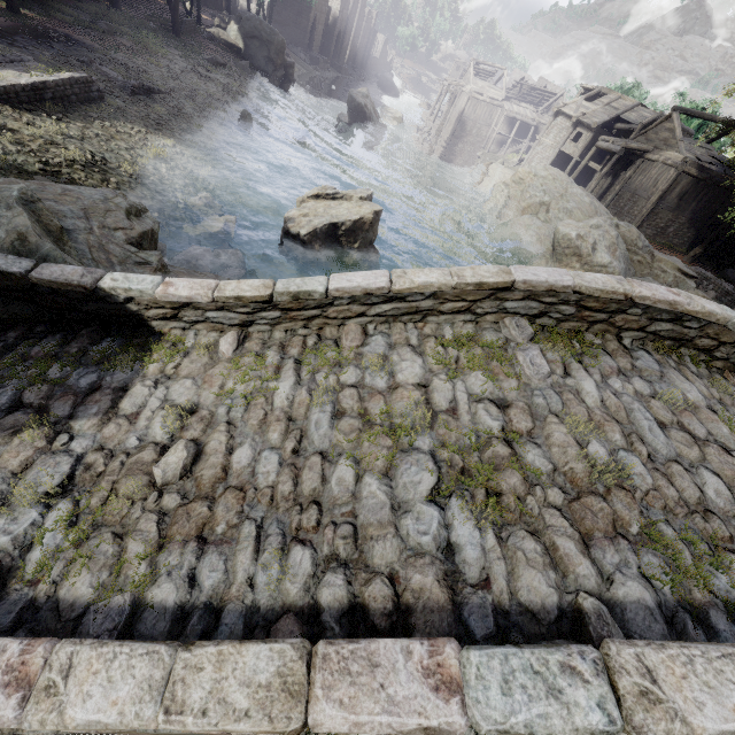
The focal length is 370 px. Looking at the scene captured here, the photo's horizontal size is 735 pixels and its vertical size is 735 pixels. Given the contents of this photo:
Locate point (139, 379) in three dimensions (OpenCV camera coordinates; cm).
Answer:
(-264, 14, 426)

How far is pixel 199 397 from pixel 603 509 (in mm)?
4049

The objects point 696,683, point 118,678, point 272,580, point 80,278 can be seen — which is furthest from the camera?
point 80,278

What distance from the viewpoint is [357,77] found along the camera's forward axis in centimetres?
6875

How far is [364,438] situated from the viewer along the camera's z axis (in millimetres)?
3494

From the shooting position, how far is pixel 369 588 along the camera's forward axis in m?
2.62

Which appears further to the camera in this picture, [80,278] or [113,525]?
[80,278]

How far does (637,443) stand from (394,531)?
2573mm

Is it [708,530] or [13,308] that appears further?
[13,308]

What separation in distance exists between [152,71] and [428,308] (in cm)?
2052

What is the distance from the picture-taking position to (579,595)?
8.23 feet

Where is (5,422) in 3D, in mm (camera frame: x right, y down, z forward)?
(-3634, 547, 3686)

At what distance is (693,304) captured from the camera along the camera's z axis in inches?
176

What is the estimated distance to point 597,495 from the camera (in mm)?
3078

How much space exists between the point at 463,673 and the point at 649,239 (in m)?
37.3

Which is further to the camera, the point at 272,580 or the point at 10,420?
the point at 10,420

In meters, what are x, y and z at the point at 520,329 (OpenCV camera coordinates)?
(1.89, -0.47, 4.52)

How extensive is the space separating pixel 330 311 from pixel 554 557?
3.41m

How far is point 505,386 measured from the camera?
156 inches

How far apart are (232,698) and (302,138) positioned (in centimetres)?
2602

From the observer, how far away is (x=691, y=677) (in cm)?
173

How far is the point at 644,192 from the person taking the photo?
28.9m

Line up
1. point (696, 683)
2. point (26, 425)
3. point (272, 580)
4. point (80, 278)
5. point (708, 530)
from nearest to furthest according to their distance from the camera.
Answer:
point (696, 683) → point (272, 580) → point (708, 530) → point (26, 425) → point (80, 278)
